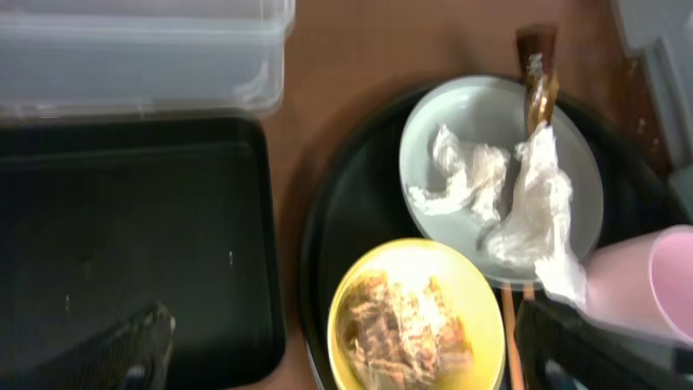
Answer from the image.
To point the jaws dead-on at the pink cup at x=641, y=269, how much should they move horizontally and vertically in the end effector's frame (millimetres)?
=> 199 mm right; 75 mm down
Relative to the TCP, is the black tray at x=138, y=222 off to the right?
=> no
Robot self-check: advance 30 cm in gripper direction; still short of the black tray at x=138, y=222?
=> no
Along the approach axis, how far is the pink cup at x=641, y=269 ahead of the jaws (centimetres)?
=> about 11.9 cm
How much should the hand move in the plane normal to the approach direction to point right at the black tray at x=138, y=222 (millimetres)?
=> 156 mm left; 61 mm down
